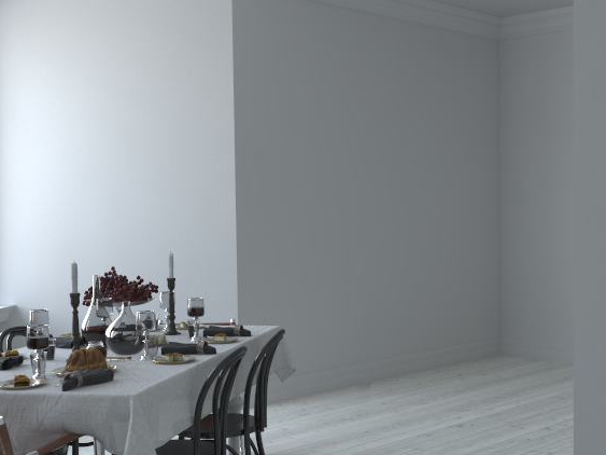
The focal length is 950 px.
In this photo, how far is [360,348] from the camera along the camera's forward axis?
26.6 ft

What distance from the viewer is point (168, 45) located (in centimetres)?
712

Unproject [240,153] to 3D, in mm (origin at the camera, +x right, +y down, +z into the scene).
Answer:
(-459, -548, 7211)

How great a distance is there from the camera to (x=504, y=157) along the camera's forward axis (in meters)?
9.45

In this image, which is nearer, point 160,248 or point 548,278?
point 160,248

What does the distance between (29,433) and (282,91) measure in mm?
4407

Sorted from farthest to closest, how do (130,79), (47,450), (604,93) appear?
(130,79) > (47,450) > (604,93)

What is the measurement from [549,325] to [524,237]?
893 mm

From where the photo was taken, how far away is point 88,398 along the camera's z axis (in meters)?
3.50

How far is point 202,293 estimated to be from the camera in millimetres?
7168

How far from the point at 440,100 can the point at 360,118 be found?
3.68ft

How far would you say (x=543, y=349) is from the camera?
30.0 feet

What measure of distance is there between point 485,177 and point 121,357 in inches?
229

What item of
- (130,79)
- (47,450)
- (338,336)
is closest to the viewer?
(47,450)

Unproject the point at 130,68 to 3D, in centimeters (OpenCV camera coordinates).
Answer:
(-124, -115, 710)

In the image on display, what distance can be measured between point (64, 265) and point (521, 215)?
4495 millimetres

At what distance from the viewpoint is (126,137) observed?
280 inches

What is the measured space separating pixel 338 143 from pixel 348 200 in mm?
474

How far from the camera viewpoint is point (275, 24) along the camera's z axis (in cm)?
744

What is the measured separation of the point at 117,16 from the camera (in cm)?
708

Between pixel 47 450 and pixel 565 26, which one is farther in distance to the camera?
pixel 565 26

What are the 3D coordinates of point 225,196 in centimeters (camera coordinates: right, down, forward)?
(-57, -23, 717)

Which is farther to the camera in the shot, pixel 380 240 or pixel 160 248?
pixel 380 240
